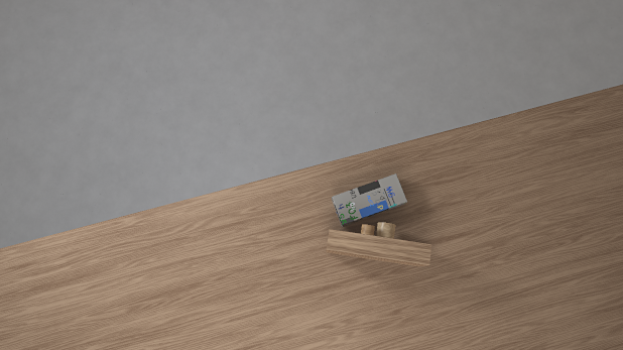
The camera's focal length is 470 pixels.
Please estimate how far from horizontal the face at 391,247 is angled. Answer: 0°.
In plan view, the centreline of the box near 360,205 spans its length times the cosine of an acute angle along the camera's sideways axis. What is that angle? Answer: 20°.
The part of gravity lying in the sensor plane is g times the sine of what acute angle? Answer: 12°.
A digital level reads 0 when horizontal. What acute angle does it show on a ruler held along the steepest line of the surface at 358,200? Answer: 0°.
